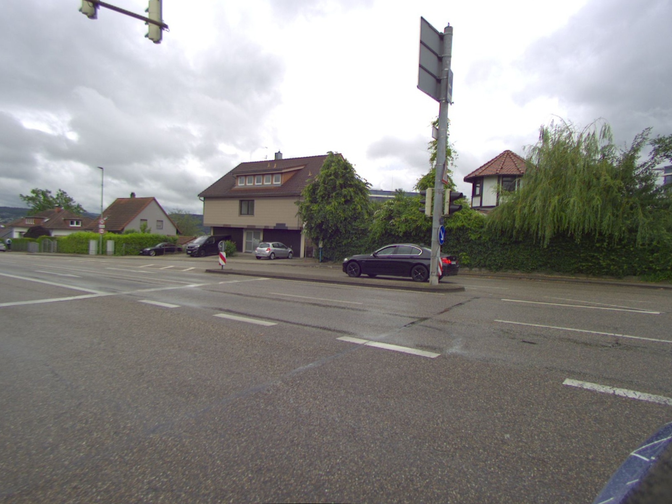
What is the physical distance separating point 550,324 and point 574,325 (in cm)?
40

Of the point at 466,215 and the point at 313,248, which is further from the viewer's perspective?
the point at 313,248

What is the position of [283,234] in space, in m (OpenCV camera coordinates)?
(-5.13, -1.62, 39.86)

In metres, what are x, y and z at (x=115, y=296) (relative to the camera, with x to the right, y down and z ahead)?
(-5.74, 1.11, 10.51)

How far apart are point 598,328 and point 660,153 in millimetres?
16438

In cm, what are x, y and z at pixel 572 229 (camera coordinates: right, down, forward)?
(1078, -101, 1982)

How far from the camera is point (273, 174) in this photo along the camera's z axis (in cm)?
4022

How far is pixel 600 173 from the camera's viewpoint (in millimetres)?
20734

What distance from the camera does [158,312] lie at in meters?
8.23

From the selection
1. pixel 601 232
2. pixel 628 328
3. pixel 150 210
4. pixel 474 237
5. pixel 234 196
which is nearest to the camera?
pixel 628 328

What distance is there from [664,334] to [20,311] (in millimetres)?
11774

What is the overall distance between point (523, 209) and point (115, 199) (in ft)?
175

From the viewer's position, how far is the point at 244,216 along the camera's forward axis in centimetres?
4119

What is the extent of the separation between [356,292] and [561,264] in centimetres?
1538

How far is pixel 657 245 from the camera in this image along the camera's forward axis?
19330mm

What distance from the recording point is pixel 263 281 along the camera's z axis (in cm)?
1458

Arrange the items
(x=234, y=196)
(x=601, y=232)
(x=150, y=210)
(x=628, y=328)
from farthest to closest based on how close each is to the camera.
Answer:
(x=150, y=210) > (x=234, y=196) > (x=601, y=232) > (x=628, y=328)

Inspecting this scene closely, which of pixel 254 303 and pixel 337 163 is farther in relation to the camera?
pixel 337 163

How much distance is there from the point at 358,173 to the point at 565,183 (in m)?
14.0

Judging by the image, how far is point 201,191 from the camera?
147ft

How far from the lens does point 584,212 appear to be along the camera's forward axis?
1993 cm

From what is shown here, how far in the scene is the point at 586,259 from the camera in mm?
21425

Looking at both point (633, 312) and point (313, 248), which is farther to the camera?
point (313, 248)
